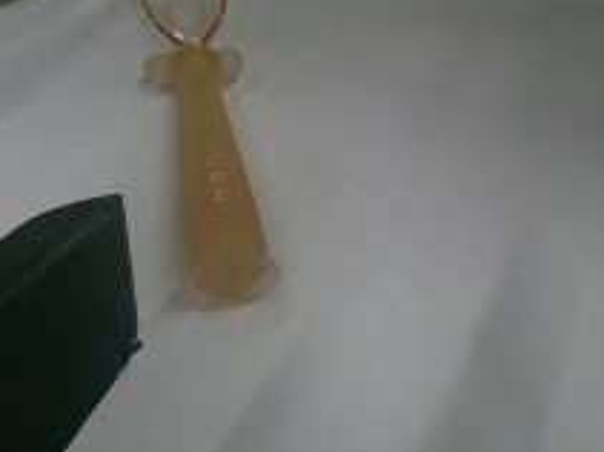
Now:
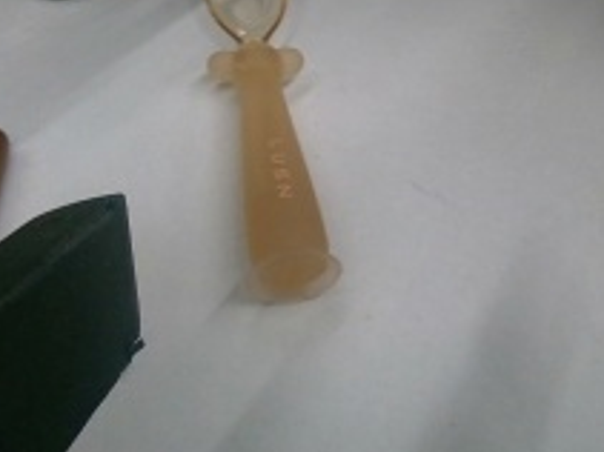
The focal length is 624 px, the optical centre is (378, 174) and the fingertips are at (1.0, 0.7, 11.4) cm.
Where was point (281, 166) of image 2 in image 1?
[216, 168]
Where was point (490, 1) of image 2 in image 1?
out of view
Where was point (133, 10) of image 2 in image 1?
[67, 14]
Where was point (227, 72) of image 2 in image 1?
[164, 76]
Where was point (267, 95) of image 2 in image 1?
[205, 97]
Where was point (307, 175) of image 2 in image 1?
[245, 177]
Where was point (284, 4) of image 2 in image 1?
[224, 4]
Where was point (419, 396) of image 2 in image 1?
[364, 395]
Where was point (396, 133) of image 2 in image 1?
[339, 130]
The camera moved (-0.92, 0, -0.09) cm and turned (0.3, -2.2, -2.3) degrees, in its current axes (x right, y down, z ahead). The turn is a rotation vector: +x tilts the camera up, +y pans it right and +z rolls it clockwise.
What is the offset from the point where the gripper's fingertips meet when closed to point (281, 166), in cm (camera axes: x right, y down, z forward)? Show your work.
In image 1: (216, 168)
Lens distortion: small
Without the rotation = (216, 168) rotated by (-0.3, 2.2, 2.3) degrees = (242, 165)
Parallax in x = 242 - 281 = -39 px
Pixels from centre = 242 - 378 = -136 px
Depth = (focal length * move right - pixels from centre * move ahead) / parallax = (624 * (-0.92) - (-136) * (-0.09)) / (-39) = (-574.08 - 12.24) / (-39) = -586.32 / (-39) = 15.0 cm
Right of the camera = (x - centre x) * depth / focal length = (281 - 378) * 15.0 / 624 = -2.3 cm
Down from the camera = (y - centre y) * depth / focal length = (166 - 174) * 15.0 / 624 = -0.2 cm
Offset = (right, down, depth) - fingertips = (-2.3, -0.2, 15.0) - (1.0, 0.7, 11.4) = (-3.3, -0.9, 3.6) cm
Would closing now pinch that exact spot? no
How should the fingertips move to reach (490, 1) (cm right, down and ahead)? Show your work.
In image 1: out of view, so can't triangulate
Depth ~ 23.9 cm
Right of the camera = (x - centre x) * depth / focal length = (490 - 378) * 23.9 / 624 = 4.3 cm
Down from the camera = (y - centre y) * depth / focal length = (1 - 174) * 23.9 / 624 = -6.6 cm
Offset = (right, down, depth) - fingertips = (4.3, -6.6, 23.9) - (1.0, 0.7, 11.4) = (3.3, -7.3, 12.5) cm
Would closing now pinch that exact spot? no
